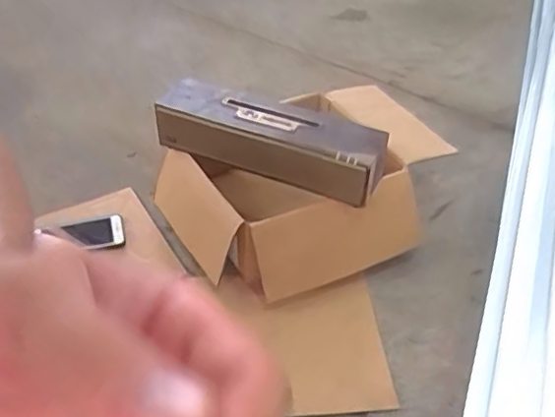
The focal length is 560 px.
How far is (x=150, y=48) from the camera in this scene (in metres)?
1.67

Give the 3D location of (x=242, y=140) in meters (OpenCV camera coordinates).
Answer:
(-0.058, -0.113, 0.926)

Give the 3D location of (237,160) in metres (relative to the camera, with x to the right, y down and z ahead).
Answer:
(-0.067, -0.081, 0.949)

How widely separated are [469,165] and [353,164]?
0.46 meters

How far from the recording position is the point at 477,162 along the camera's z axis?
3.966 ft

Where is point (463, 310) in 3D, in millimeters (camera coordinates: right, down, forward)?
(299, 163, 900)

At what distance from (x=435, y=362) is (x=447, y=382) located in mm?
34

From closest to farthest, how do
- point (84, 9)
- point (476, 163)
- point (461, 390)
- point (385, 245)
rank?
point (461, 390) → point (385, 245) → point (476, 163) → point (84, 9)

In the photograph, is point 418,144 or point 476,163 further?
point 476,163

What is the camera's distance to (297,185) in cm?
92.8

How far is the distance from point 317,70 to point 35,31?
914 millimetres

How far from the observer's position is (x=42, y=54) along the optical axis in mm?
1701

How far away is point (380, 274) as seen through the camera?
0.95 metres

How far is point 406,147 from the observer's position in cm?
104.9

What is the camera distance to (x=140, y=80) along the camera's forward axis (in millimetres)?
1500

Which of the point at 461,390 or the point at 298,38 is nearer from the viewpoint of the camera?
the point at 461,390

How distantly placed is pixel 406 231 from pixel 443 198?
0.804 feet

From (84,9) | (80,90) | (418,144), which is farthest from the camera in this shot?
(84,9)

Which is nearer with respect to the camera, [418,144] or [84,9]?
[418,144]

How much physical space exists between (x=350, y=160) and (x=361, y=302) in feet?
0.77

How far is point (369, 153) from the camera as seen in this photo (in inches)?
33.23

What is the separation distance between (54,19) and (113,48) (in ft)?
1.06

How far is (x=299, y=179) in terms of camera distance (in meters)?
0.92
